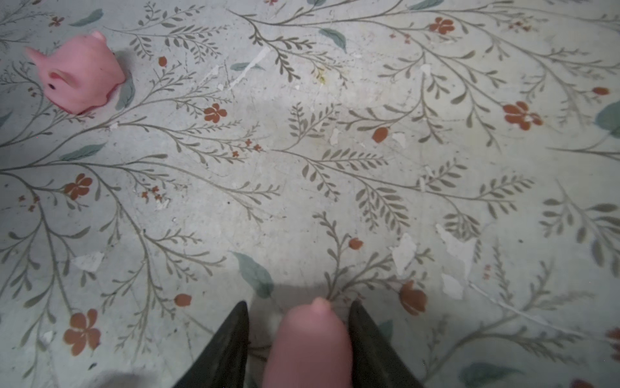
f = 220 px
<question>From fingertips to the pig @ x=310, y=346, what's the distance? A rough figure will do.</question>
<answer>~0.02 meters</answer>
